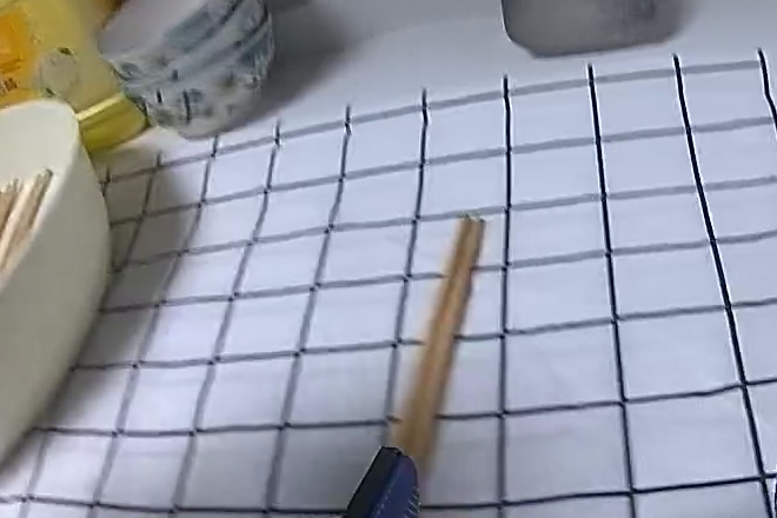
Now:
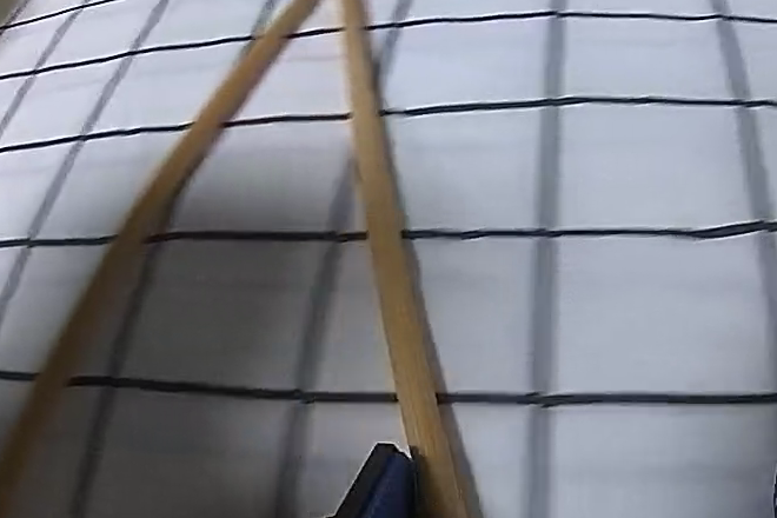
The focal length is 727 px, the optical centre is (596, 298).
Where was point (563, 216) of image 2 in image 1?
[631, 391]
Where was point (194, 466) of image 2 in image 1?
out of view
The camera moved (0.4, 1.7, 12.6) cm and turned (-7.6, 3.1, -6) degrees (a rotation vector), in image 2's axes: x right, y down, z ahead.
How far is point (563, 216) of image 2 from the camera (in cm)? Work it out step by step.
Match in image 1: (631, 391)
Lens distortion: small
Corrected for the turn = (631, 391) rotated by (7.6, -3.1, 6) degrees = (587, 295)
Shift in y = 295 - 216 = 79 px
Pixels from centre = 295 - 298 = -3 px
Depth = (focal length * move down - pixels from centre * move ahead) / shift = (727 * 1.7 - (-3) * 12.6) / 79 = (1235.9 - (-37.8)) / 79 = 1273.7 / 79 = 16.1 cm
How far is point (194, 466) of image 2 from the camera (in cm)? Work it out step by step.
Match in image 1: out of view, so can't triangulate
Estimated depth ≈ 12.3 cm
